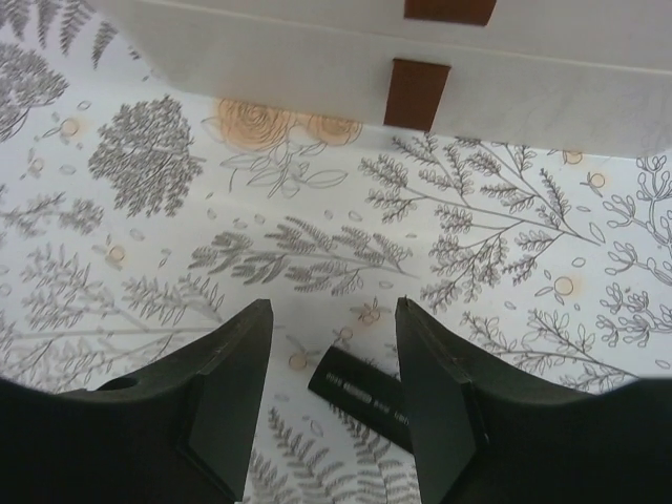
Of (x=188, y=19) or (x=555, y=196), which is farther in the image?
(x=555, y=196)

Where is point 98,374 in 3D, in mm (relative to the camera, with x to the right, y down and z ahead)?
(-120, 59, 207)

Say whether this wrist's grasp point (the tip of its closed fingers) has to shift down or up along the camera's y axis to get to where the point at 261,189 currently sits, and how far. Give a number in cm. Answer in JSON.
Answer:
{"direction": "up", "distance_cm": 5.3}

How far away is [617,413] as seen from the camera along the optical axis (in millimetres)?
37

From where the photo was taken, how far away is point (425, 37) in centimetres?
12.9

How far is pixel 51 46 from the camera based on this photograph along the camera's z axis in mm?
217

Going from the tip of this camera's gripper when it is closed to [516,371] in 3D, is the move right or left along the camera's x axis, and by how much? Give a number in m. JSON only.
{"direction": "right", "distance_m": 0.038}

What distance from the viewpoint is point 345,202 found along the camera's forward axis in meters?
0.206

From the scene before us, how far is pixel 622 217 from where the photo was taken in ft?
0.655

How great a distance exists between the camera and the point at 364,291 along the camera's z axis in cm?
20.3

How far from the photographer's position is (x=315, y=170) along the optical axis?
0.207 metres

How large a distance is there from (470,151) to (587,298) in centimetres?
9.1

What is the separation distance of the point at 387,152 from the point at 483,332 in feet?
0.328

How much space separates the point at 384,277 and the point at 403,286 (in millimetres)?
10

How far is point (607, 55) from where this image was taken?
125mm

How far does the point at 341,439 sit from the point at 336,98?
161 mm

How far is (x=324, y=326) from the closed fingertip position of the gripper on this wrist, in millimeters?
56

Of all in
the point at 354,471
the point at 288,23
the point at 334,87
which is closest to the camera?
the point at 288,23

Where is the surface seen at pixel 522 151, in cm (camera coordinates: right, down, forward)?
(9.2, -5.2, 20.4)

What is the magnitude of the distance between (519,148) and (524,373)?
153mm

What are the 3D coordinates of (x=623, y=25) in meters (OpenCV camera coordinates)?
(0.078, -0.063, 0.111)

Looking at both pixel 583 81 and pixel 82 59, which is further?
pixel 82 59

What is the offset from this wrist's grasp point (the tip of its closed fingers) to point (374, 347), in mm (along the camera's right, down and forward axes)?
(20, 25, 52)

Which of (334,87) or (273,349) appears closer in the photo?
(334,87)

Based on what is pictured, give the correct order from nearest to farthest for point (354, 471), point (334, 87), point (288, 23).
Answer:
point (288, 23)
point (334, 87)
point (354, 471)

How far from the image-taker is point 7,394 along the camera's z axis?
0.116 feet

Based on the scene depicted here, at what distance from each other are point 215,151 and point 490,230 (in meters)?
0.144
